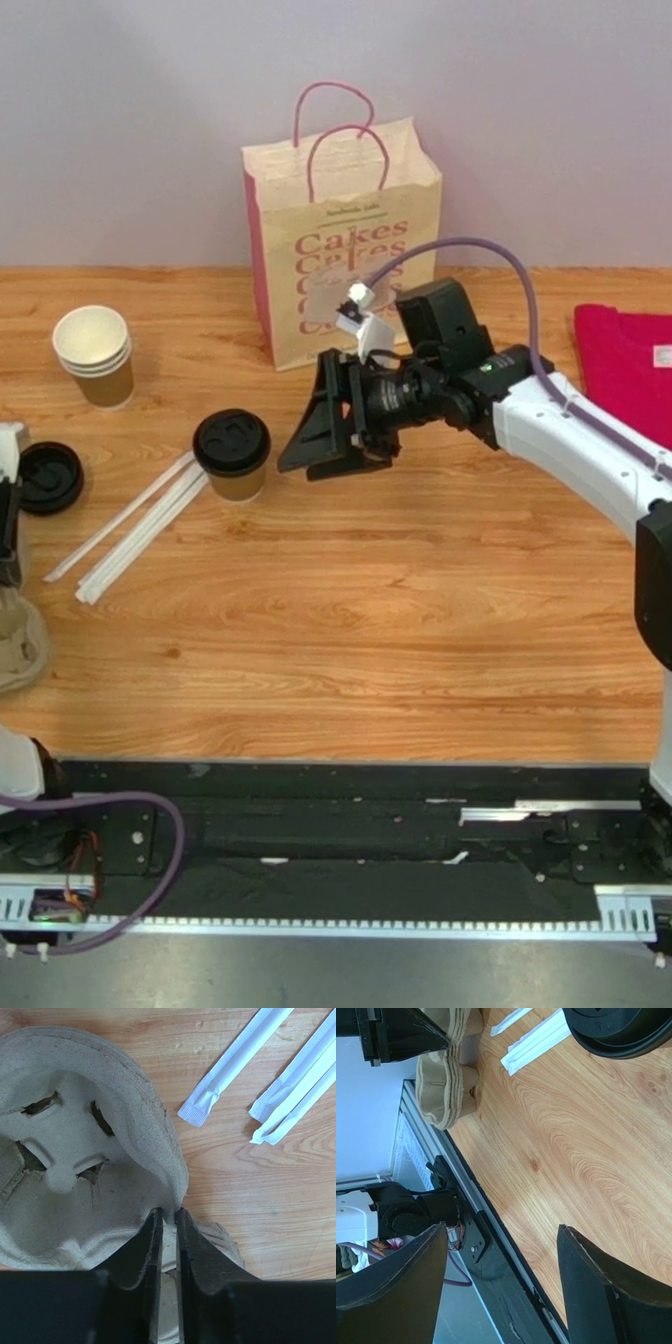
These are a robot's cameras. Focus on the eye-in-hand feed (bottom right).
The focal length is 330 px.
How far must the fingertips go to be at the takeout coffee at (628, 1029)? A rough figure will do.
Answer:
117 millimetres
